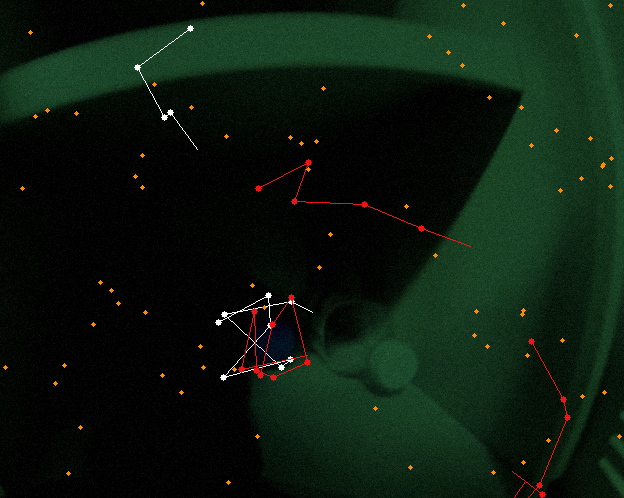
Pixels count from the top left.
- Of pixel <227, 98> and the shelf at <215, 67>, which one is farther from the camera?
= pixel <227, 98>
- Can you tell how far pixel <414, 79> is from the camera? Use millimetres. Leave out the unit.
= 149
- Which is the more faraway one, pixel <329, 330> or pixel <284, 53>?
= pixel <329, 330>
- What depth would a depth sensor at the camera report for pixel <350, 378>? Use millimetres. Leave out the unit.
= 252
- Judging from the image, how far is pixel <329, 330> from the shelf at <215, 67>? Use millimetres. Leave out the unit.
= 253
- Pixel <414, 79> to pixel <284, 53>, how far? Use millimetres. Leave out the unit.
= 64
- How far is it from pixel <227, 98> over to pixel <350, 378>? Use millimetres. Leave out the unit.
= 215
